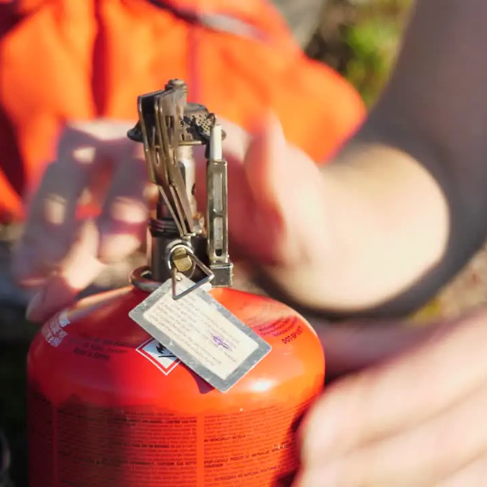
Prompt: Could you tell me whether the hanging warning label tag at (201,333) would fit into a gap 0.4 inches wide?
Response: no

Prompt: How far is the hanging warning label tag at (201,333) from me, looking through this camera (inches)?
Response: 20.7 inches

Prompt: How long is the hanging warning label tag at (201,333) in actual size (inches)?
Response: 1.8 inches

